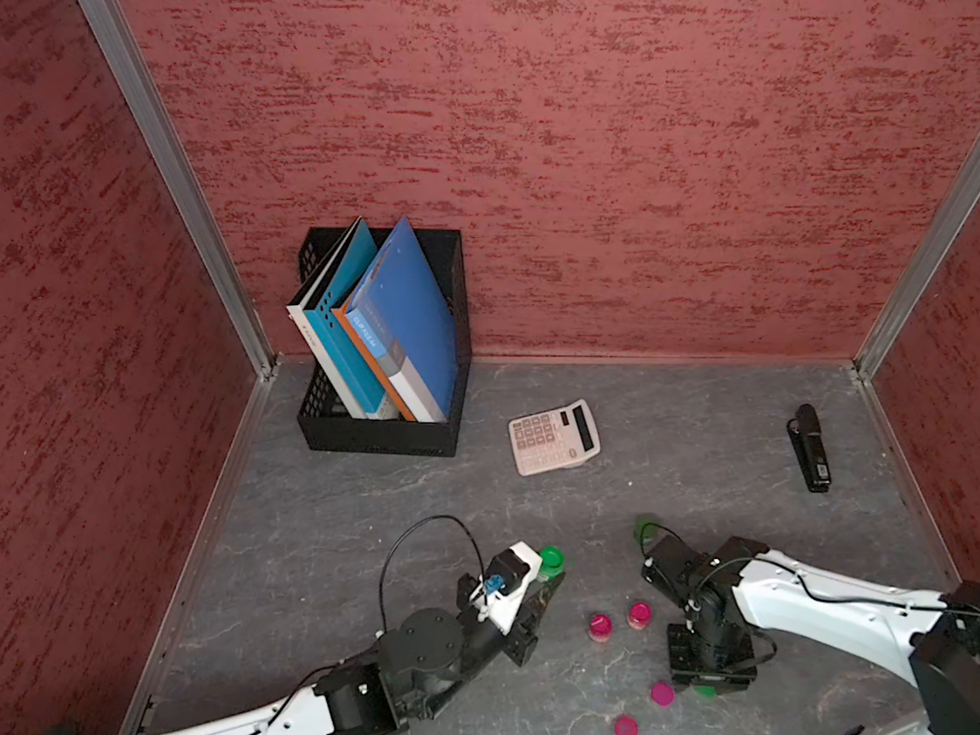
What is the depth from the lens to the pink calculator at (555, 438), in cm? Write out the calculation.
Opposite edges: (512, 449), (598, 428)
Actual size ~ 15.2 cm
Size in the image = sqrt((598 - 512)**2 + (449 - 428)**2) = 89 px
Focal length ~ 630 px
Distance = focal length * actual size / size in the image = 630 * 15.2 / 89 = 107.6 cm
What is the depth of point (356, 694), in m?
0.582
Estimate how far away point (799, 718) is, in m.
0.827
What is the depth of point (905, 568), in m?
0.962
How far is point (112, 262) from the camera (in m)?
0.833
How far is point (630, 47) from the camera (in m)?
0.825
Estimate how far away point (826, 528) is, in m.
1.010
